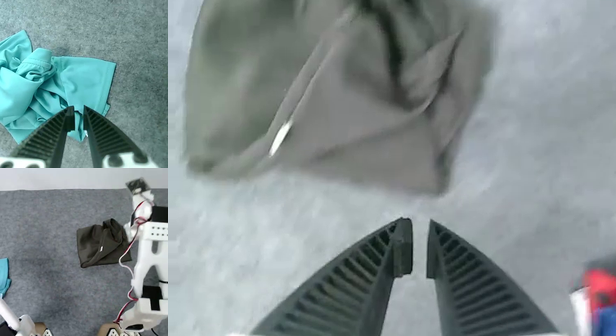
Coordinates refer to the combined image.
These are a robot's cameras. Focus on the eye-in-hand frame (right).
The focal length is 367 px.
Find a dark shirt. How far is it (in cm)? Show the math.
Pixel: (333, 96)
Edges: (188, 66), (481, 87)
Span in pixels = sqrt((481 - 188)**2 + (87 - 66)**2) = 294 px
Physical span ~ 19.1 cm
Distance = focal length * physical span / span in pixels = 367 * 19.1 / 294 = 23.8 cm
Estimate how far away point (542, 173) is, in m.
0.27
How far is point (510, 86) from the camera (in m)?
0.26
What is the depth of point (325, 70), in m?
0.24
